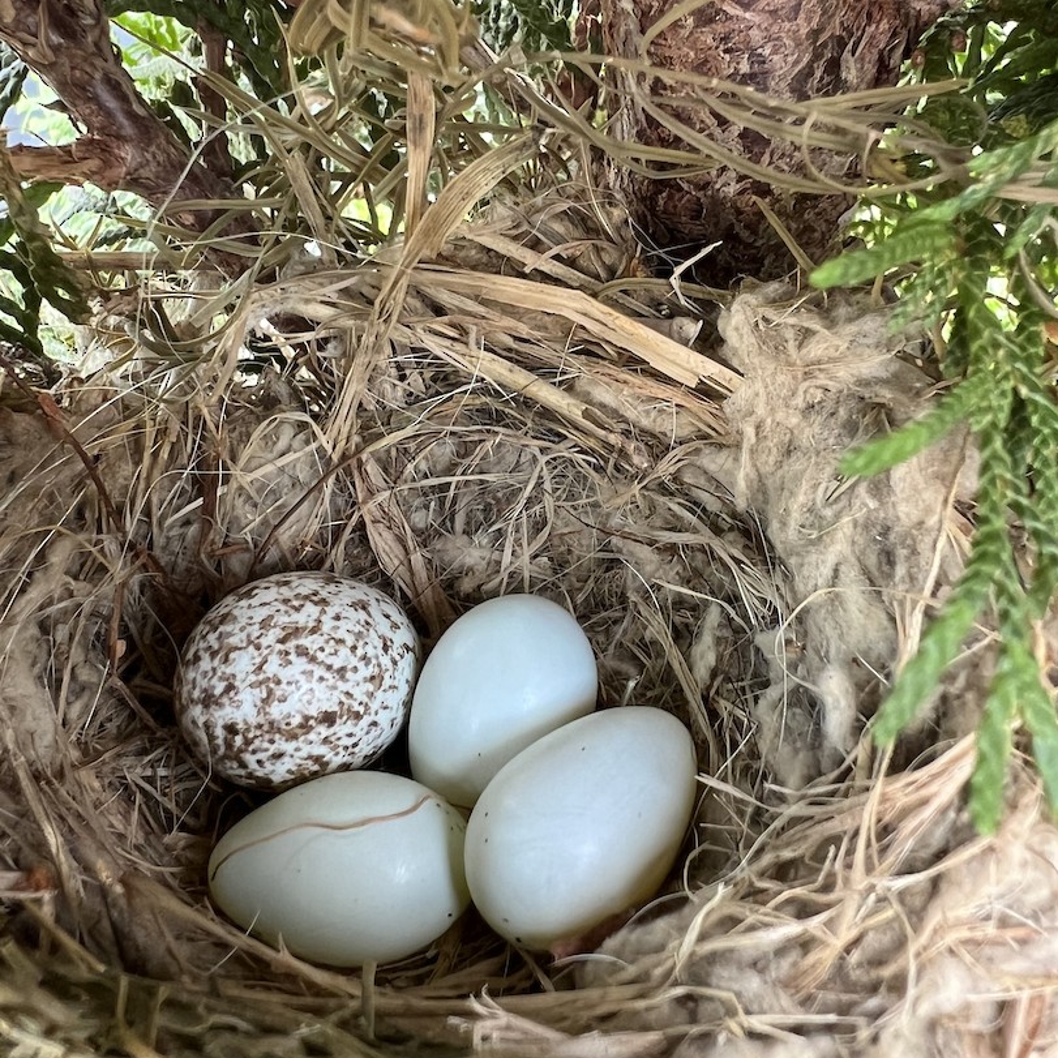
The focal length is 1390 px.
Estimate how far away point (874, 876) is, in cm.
8.0
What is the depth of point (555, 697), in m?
0.107
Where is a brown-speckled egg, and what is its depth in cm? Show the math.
Position in the image: (295, 679)
Endpoints: (181, 728), (414, 632)
Size in the image = sqrt((414 - 181)^2 + (728 - 632)^2) = 252 px
True size: about 1.9 cm
Distance from the camera = focal length * true size / size in the image = 1390 * 1.9 / 252 = 10.5 cm
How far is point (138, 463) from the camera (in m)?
0.109
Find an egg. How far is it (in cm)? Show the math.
Position in the image: (343, 869)
Endpoints: (209, 878), (462, 860)
Size in the image = sqrt((462 - 209)^2 + (878 - 860)^2) = 254 px
True size: about 1.8 cm
Distance from the camera = focal length * true size / size in the image = 1390 * 1.8 / 254 = 9.9 cm
